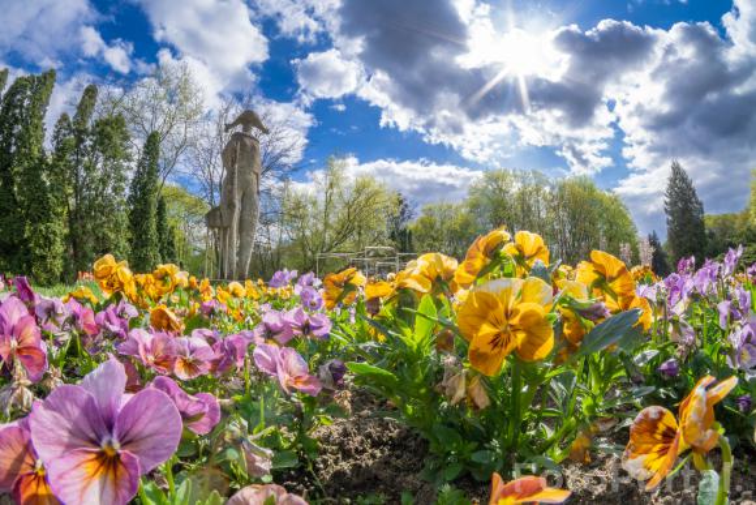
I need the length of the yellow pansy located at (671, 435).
The real-world length of the yellow pansy located at (671, 435) comes to approximately 0.07 m.
